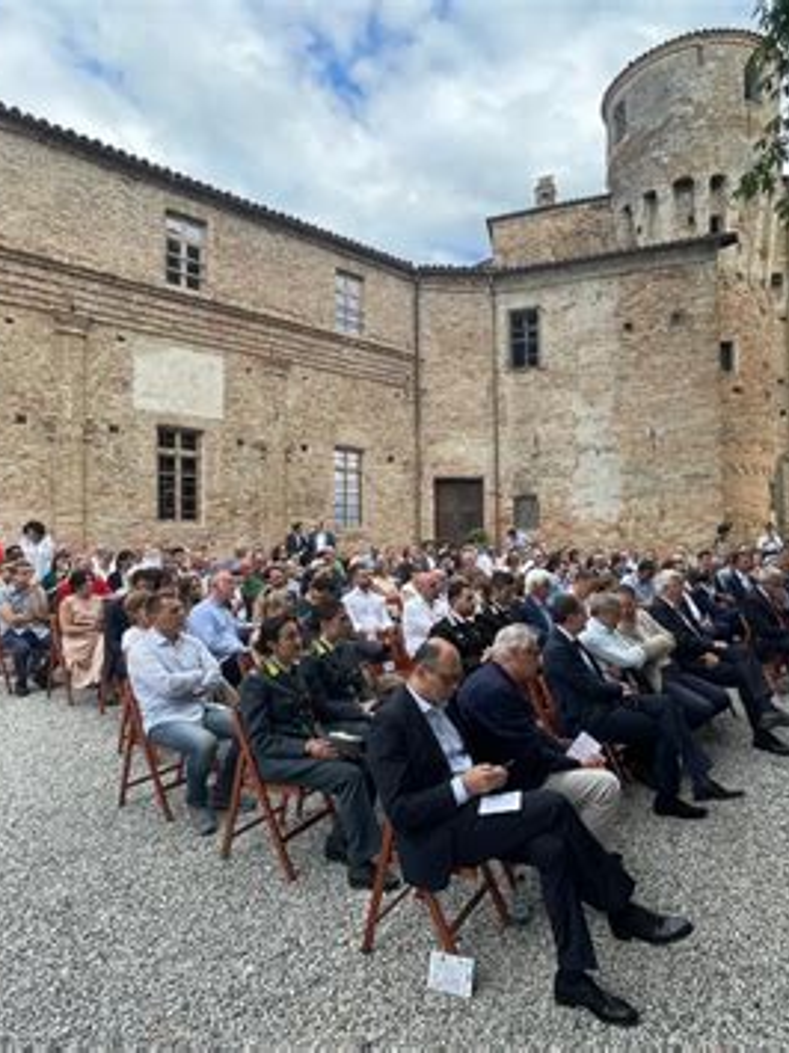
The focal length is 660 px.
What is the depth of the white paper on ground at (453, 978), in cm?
268.9
